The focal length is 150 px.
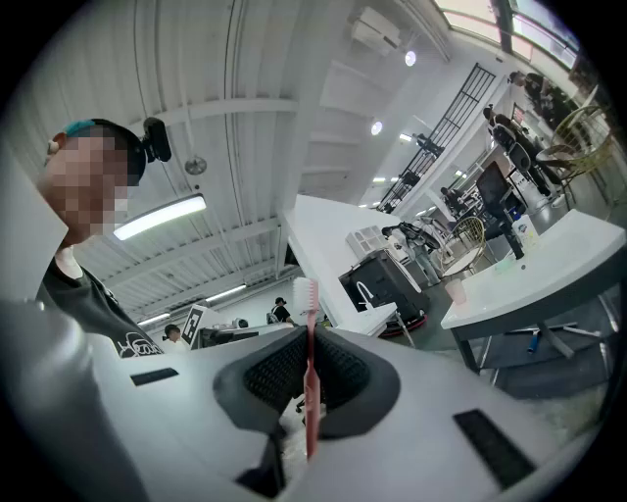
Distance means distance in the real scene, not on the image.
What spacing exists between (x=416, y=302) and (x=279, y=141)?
2.459 metres

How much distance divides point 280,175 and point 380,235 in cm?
277.2

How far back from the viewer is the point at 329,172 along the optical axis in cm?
623.4

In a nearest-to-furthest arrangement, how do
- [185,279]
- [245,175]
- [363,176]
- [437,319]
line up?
[437,319]
[245,175]
[185,279]
[363,176]

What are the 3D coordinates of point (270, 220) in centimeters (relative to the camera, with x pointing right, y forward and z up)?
(-76.9, 258.5, 57.9)

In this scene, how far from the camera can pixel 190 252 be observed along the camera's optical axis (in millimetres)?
1994

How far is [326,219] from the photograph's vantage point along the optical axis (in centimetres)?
355.0

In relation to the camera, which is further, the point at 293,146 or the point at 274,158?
the point at 274,158

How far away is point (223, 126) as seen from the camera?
1048 mm

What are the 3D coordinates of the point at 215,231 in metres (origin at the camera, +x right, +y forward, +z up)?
(-1.606, 2.148, 0.331)

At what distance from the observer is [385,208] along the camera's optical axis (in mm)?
6936

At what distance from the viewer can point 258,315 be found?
427.1 cm

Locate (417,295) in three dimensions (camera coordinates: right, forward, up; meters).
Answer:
(1.298, 1.579, -0.541)

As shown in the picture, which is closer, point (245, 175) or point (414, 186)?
point (245, 175)

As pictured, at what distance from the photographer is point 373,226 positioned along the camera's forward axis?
357.2 cm

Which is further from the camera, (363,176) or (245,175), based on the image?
(363,176)

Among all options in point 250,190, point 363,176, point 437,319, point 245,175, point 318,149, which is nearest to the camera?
point 437,319

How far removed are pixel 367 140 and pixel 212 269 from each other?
24.919ft

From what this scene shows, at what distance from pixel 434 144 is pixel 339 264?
589.7cm

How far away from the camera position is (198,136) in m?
0.976

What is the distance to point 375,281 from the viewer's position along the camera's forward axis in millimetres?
1703

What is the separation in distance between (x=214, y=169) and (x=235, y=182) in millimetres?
332

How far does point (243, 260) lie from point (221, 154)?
8.191 ft
